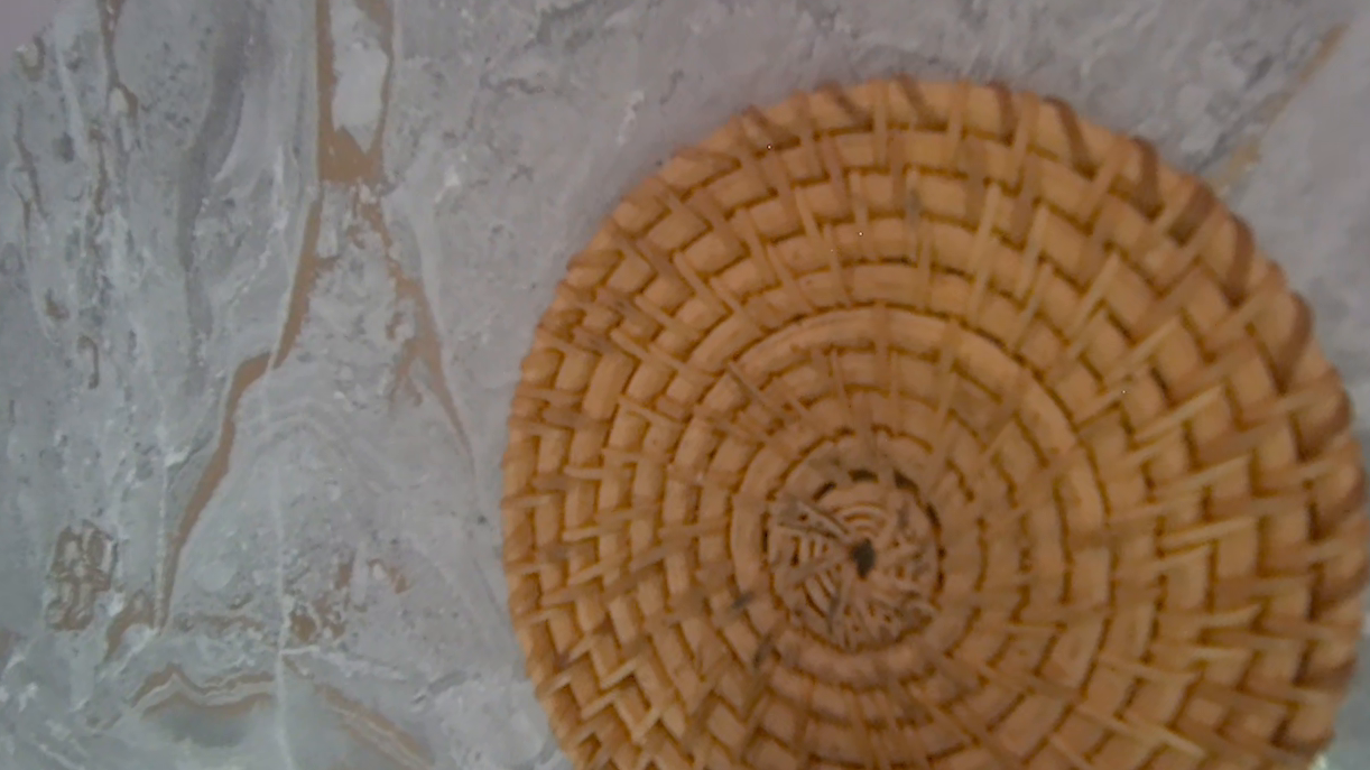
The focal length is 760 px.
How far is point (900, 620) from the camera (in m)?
0.094
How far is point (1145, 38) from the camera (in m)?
0.088
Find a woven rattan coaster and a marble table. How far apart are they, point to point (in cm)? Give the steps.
Woven rattan coaster: pixel (933, 494), depth ≈ 9.2 cm
Marble table: pixel (165, 446), depth ≈ 13.6 cm
Gap across the image ≈ 12.9 cm
Depth gap = 13.6 − 9.2 = 4.4 cm
Straight-line distance = √(gap across the image² + depth gap²) = √(12.9² + 4.4²) = 13.6 cm
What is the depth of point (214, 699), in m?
0.136
